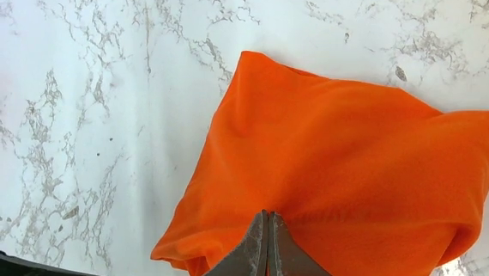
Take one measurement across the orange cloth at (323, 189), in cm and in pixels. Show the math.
True size ≈ 20.3 cm
Edges: (199, 159), (479, 227)
Size in the image = √((479 - 199)² + (227 - 159)²) = 288 px
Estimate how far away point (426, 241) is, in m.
0.203
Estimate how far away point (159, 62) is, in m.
0.346
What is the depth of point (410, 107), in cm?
23.4
